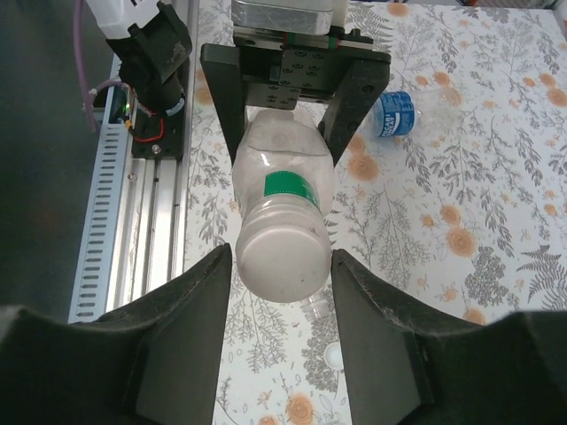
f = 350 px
Do I correct left or right to get aligned with the blue-labelled bottle at 392,114?
Right.
Do I correct left or right to get aligned with the small white cap at 332,357?
Right.
How far must you still advance to be level with the small white cap at 332,357? No need to be exact.
2 inches.
what depth is the blue-labelled bottle at 392,114 at
No need to be exact.
The camera is 19 inches from the blue-labelled bottle at 392,114.
